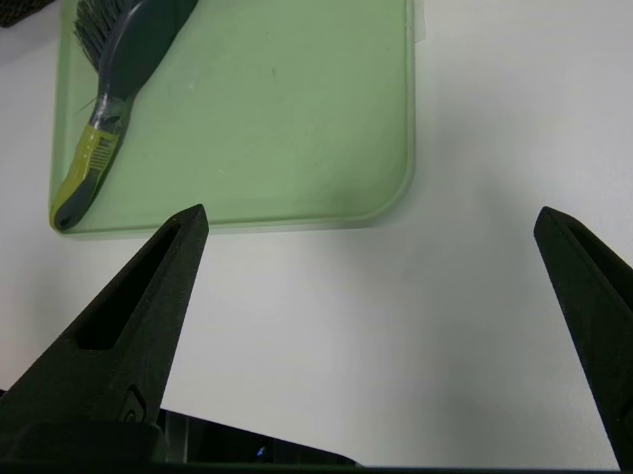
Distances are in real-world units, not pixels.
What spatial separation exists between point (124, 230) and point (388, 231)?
0.25 m

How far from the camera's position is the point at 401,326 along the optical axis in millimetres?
248

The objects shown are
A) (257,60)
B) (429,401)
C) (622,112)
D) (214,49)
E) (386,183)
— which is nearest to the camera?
(622,112)

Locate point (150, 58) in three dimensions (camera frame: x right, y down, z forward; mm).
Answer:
(-141, -153, 369)

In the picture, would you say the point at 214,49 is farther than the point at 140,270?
Yes

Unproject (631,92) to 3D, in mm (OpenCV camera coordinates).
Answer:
(150, -69, 197)

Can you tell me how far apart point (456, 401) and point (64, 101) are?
0.47 m

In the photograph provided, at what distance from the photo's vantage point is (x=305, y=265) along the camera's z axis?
0.29 m

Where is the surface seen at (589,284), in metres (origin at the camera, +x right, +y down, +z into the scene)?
(0.058, 0.010, 0.089)

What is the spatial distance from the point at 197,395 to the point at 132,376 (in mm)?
279

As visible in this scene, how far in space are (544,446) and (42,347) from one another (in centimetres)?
46.6

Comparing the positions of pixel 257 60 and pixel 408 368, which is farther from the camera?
pixel 257 60

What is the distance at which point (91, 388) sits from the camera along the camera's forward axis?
6.6 centimetres

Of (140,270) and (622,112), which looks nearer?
(140,270)

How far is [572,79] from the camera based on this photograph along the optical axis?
0.21 metres

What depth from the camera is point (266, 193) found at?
304mm

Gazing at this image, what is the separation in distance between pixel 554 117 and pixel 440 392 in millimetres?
158

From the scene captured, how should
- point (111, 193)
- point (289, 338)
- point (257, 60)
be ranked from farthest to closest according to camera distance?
point (111, 193) > point (257, 60) > point (289, 338)

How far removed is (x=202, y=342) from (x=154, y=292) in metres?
0.26

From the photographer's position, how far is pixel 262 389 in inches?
11.72

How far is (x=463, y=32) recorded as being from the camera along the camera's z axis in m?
0.24

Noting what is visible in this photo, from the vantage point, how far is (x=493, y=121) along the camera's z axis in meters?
0.23

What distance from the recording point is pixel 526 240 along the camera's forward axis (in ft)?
0.71
